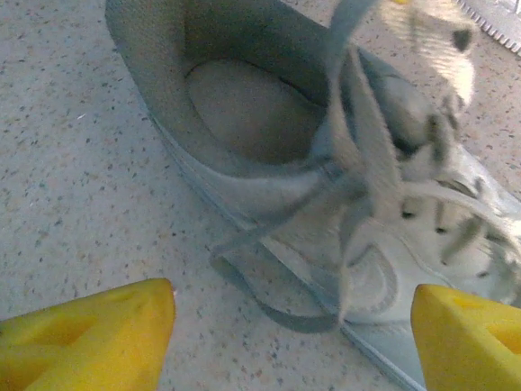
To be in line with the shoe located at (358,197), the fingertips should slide 1.9 cm right.
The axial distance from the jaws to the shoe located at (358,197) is 2.1 cm.
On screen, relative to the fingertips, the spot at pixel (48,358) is lower.
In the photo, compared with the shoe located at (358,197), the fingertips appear lower.
